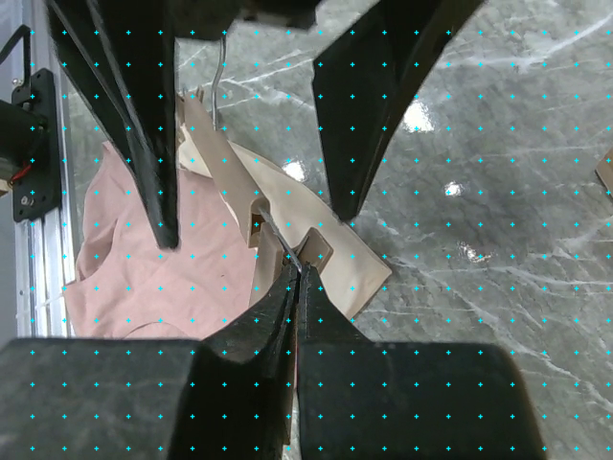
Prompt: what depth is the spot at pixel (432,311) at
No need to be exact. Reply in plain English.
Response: The depth of the spot at pixel (432,311) is 25 cm.

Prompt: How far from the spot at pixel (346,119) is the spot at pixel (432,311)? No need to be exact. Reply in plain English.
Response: The actual distance between the spot at pixel (432,311) and the spot at pixel (346,119) is close to 15 cm.

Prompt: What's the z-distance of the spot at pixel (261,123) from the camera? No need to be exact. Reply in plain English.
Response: Looking through the camera, the spot at pixel (261,123) is about 34 cm away.

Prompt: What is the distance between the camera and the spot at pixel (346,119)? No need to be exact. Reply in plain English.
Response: The spot at pixel (346,119) is at a depth of 16 cm.

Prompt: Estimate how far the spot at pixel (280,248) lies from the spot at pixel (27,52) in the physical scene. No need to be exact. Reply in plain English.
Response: The estimated distance from the spot at pixel (280,248) to the spot at pixel (27,52) is 58 cm.

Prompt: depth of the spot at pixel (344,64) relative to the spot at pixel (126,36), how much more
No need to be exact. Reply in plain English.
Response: The spot at pixel (344,64) is more remote from the camera than the spot at pixel (126,36) by 7 cm.

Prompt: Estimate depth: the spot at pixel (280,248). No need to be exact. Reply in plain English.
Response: Seen from the camera, the spot at pixel (280,248) lies at a depth of 15 cm.

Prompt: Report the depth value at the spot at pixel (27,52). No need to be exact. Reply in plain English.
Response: The z-distance from the camera to the spot at pixel (27,52) is 51 cm.

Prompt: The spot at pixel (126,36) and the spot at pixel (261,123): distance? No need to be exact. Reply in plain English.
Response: Between the spot at pixel (126,36) and the spot at pixel (261,123), the distance is 26 cm.

